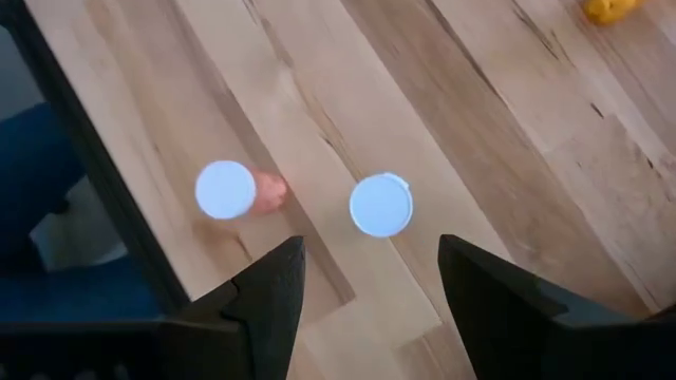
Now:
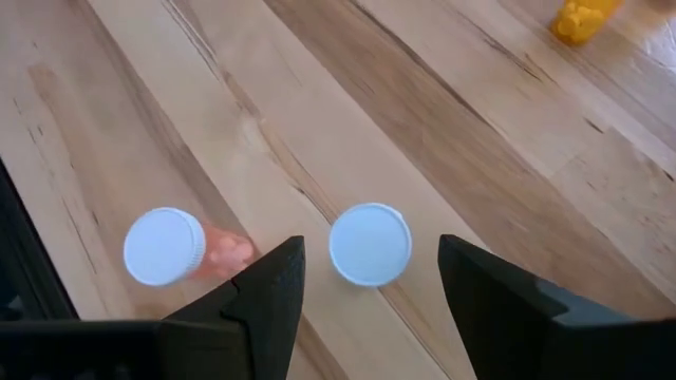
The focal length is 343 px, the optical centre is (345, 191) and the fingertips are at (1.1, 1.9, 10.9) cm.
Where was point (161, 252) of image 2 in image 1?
[225, 196]
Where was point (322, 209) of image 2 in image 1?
[345, 160]
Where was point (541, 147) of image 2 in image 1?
[543, 125]
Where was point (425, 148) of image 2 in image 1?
[439, 114]
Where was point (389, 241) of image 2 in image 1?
[395, 207]
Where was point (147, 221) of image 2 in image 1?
[214, 170]
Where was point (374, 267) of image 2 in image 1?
[382, 224]
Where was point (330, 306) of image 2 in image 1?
[348, 244]
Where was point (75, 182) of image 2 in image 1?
[137, 114]
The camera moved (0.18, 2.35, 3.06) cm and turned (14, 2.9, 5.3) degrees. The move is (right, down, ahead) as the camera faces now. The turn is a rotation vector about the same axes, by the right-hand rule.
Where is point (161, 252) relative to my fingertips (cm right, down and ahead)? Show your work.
Same point in image 1: (225, 196)
Lens distortion: small
Corrected for the turn = (225, 196) rotated by (-14, -2.9, -5.3) degrees = (205, 296)
Parallax in x = 205 - 161 = 44 px
Pixels from centre = 205 - 345 = -140 px
Depth = (focal length × move right - pixels from centre × move ahead) / parallax = (343 × 0.18 - (-140) × 3.06) / 44 = (61.74 - (-428.4)) / 44 = 490.14 / 44 = 11.1 cm
Right of the camera = (x - centre x) × depth / focal length = (161 - 345) × 11.1 / 343 = -6.0 cm
Down from the camera = (y - centre y) × depth / focal length = (252 - 191) × 11.1 / 343 = 2.0 cm
From the fingertips = (right, down, depth) - fingertips = (-6.0, 2.0, 11.1) - (1.1, 1.9, 10.9) = (-7.1, 0.1, 0.2) cm
Between the fingers? no
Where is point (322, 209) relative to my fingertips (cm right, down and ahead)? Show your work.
Same point in image 1: (345, 160)
Lens distortion: small
Corrected for the turn = (345, 160) rotated by (-14, -2.9, -5.3) degrees = (329, 245)
Parallax in y = 245 - 209 = 36 px
Pixels from centre = 245 - 191 = 54 px
Depth = (focal length × move down - pixels from centre × move ahead) / parallax = (343 × 2.35 - 54 × 3.06) / 36 = (806.05 - 165.24) / 36 = 640.81 / 36 = 17.8 cm
Right of the camera = (x - centre x) × depth / focal length = (322 - 345) × 17.8 / 343 = -1.2 cm
Down from the camera = (y - centre y) × depth / focal length = (209 - 191) × 17.8 / 343 = 0.9 cm
From the fingertips = (right, down, depth) - fingertips = (-1.2, 0.9, 17.8) - (1.1, 1.9, 10.9) = (-2.3, -1.0, 6.9) cm
Between the fingers? no
